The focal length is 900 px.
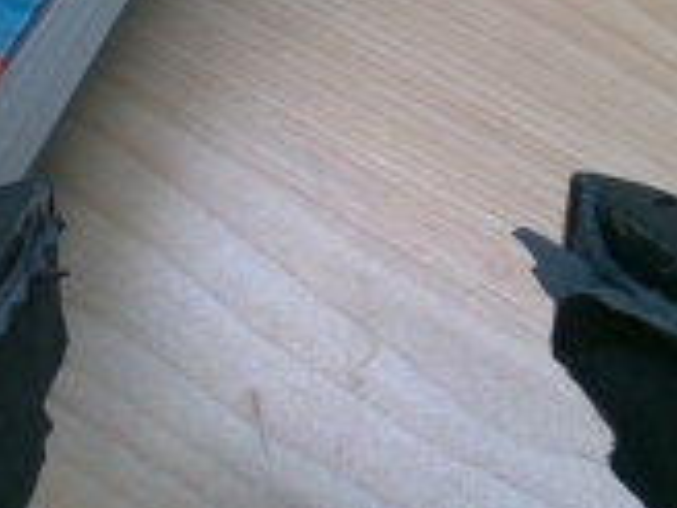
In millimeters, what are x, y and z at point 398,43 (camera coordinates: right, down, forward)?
(13, -46, 195)

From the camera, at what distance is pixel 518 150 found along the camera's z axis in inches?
7.29

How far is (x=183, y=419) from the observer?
0.144 meters

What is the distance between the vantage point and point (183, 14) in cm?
18.9

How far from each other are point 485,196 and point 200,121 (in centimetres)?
5.7

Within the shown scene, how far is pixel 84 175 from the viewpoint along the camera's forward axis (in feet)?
0.539

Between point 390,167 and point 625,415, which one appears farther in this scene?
point 390,167

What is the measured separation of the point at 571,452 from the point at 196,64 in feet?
0.334

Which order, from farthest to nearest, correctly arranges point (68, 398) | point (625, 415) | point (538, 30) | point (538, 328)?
1. point (538, 30)
2. point (538, 328)
3. point (68, 398)
4. point (625, 415)

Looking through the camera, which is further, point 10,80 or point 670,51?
point 670,51

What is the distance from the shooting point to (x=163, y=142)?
171 mm

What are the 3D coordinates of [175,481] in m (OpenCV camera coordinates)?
(-0.025, 0.035, 0.139)

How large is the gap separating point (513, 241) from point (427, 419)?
4.1cm

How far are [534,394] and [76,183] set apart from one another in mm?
89

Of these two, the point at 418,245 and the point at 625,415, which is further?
the point at 418,245

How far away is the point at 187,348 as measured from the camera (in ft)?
0.493

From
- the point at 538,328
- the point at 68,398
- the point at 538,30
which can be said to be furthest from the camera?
the point at 538,30

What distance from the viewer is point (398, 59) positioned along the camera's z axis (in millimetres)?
192

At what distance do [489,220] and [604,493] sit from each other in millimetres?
52

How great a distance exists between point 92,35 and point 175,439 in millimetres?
64

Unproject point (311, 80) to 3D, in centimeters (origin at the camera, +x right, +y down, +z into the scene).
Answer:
(-0.6, -3.6, 18.6)

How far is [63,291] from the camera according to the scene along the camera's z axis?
15.1 cm

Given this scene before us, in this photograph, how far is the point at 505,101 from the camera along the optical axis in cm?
19.1
